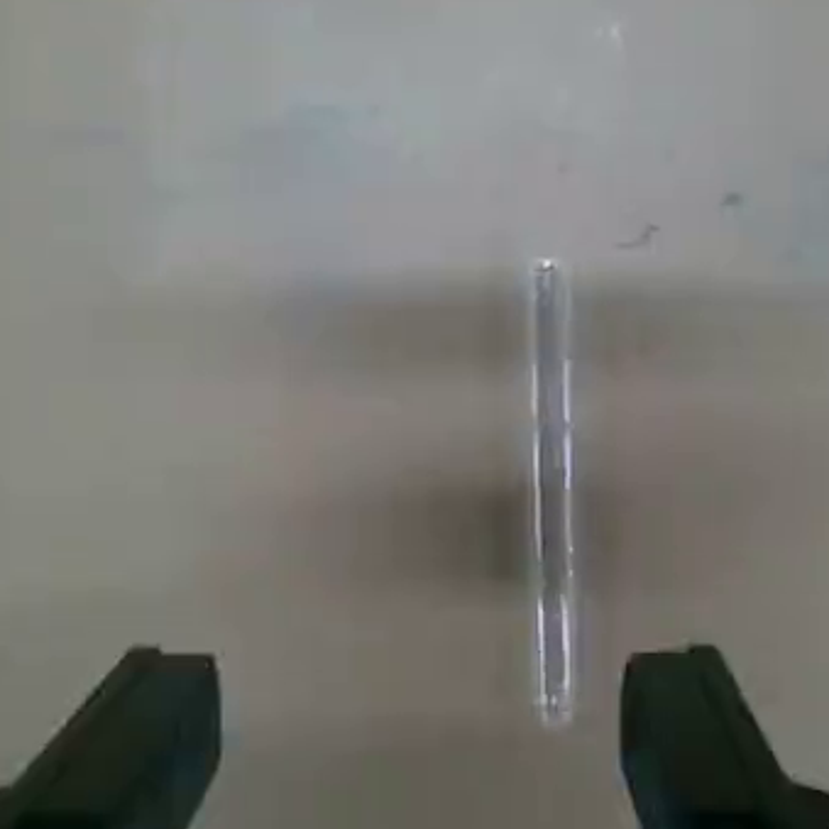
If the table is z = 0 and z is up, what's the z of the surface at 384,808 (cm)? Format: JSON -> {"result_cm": 0.0}
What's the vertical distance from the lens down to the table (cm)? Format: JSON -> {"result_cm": 34.1}
